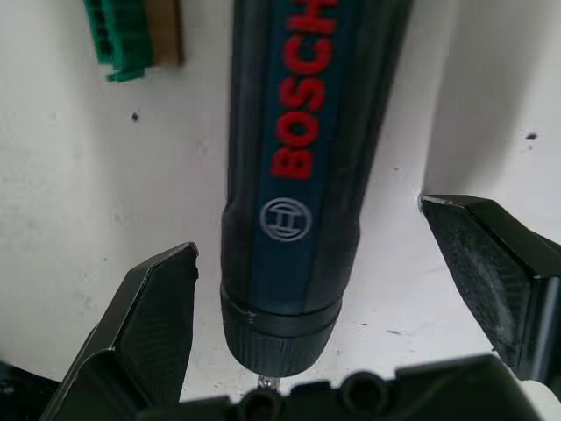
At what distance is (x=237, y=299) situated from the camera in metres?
0.095

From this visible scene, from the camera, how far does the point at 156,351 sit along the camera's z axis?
0.074 metres

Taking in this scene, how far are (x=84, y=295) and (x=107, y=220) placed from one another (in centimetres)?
4.9

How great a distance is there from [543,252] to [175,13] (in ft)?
0.321

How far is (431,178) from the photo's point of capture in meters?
0.101

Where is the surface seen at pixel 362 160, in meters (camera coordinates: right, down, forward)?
(0.018, -0.010, 0.076)

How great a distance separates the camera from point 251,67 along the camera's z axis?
0.219 feet

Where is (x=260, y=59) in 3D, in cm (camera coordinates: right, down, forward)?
(-0.4, -2.8, 6.5)

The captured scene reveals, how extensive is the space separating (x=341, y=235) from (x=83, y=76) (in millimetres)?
87

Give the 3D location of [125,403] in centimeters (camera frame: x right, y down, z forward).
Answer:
(-2.9, 3.7, 6.4)

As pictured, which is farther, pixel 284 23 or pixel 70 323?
pixel 70 323

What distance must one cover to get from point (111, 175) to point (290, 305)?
7.9 cm

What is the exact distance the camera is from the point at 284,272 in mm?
84

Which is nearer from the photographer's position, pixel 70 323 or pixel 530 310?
pixel 530 310

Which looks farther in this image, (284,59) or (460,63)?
(460,63)

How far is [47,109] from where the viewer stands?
111 mm

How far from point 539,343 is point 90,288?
162 mm

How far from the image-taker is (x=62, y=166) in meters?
0.123

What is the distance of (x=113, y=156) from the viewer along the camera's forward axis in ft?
0.378

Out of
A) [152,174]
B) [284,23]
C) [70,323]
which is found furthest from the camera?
[70,323]

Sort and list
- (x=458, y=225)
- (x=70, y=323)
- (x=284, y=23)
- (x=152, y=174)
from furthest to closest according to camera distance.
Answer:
(x=70, y=323) → (x=152, y=174) → (x=458, y=225) → (x=284, y=23)

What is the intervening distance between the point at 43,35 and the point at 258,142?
2.92 inches

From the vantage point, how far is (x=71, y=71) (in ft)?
0.328
